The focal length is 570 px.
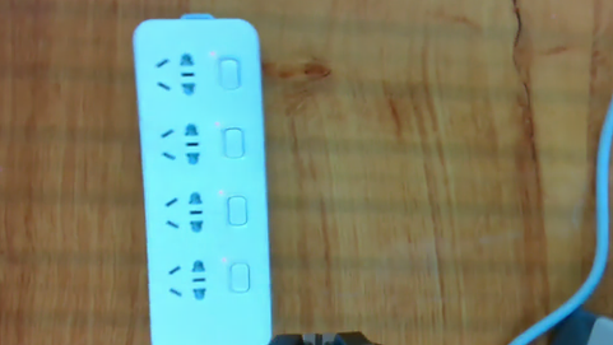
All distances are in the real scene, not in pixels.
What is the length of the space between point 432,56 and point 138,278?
24.6cm

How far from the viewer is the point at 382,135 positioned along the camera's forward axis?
391 mm

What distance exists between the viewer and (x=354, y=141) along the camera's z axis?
38.9 centimetres

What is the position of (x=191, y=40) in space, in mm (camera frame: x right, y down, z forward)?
(-69, -79, 352)

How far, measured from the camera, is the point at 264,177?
0.36 metres

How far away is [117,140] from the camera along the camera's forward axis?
379 millimetres

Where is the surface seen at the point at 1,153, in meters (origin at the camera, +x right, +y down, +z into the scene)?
(-0.193, -0.012, 0.374)

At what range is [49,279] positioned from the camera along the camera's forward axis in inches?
14.84

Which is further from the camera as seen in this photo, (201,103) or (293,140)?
(293,140)

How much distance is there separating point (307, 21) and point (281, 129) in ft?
0.24

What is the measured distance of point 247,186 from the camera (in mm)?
357

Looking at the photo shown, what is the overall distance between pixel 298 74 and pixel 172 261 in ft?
0.48

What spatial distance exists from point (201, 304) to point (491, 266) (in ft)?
0.65

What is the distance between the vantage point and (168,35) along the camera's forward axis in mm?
352

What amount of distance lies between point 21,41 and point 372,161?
0.24 meters

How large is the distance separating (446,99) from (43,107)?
0.865ft

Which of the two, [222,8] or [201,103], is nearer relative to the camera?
[201,103]

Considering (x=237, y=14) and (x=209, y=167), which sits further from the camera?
(x=237, y=14)

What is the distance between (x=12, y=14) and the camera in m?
0.37

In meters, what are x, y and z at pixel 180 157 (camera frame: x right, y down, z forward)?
(-0.077, -0.009, 0.353)

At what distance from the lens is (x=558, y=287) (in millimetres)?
400
